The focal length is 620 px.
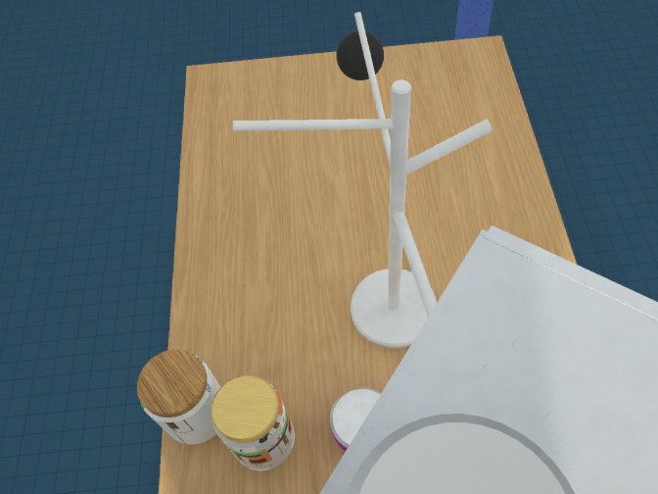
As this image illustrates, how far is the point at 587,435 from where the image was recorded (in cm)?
29.9

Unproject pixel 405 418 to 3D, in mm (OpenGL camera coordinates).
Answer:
(38, -85, -310)

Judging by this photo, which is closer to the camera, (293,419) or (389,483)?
(389,483)

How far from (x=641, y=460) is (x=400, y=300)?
0.634 meters

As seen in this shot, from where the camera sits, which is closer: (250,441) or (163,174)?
(250,441)

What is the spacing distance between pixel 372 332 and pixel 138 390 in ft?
1.073

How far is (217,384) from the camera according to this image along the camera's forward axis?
2.688 ft

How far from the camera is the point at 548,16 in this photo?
2.295m

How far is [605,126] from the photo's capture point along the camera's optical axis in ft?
6.549

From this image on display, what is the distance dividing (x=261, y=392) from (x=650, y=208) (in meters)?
1.529

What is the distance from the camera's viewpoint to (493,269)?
1.150 feet

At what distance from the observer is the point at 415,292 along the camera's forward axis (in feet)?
3.045

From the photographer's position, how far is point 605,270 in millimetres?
1724

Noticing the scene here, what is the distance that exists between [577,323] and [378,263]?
2.129ft

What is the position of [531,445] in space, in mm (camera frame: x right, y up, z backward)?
(64, -63, -194)

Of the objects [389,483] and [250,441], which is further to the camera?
[250,441]

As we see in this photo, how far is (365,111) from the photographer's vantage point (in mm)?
1147
